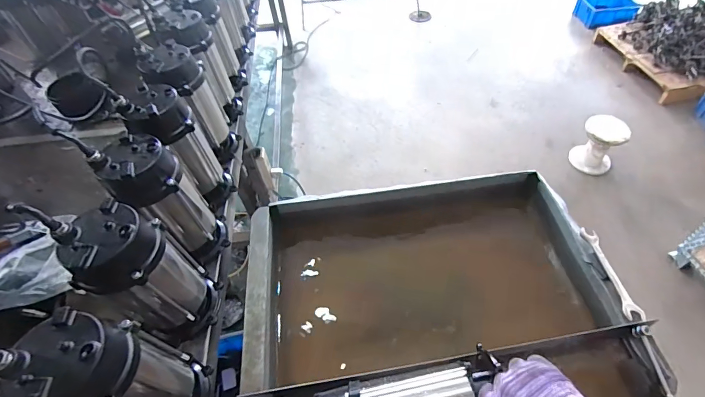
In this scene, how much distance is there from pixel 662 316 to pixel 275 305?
5.073 ft

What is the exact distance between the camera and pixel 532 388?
0.396 metres

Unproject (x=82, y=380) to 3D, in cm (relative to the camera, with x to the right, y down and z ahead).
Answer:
(-30.2, 20.5, 44.1)

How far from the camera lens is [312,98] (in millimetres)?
2503

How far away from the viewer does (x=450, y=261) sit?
3.411 feet

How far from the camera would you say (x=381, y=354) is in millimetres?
859

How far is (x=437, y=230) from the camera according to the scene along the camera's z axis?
3.423 feet

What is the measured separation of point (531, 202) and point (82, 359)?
98.3 centimetres

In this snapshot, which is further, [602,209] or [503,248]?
[602,209]

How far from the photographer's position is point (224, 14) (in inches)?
46.31

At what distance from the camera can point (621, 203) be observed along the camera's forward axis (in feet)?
6.312

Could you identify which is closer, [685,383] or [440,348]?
[440,348]

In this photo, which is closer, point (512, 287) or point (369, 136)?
point (512, 287)

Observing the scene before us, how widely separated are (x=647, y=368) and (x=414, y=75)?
93.34 inches

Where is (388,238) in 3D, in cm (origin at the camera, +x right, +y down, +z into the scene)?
(10.2, 11.0, 102.0)

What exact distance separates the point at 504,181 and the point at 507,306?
0.355 meters

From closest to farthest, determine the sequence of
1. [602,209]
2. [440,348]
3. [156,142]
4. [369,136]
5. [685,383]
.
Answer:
[156,142], [440,348], [685,383], [602,209], [369,136]

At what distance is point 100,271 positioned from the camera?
54.6 cm

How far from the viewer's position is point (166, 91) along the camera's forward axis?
77.0 cm

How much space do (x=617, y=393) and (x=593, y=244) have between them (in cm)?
42.5

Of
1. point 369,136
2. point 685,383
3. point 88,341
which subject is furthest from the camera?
point 369,136

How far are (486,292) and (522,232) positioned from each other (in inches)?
7.87

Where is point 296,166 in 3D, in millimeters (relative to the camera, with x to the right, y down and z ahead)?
(-316, -183, 2170)
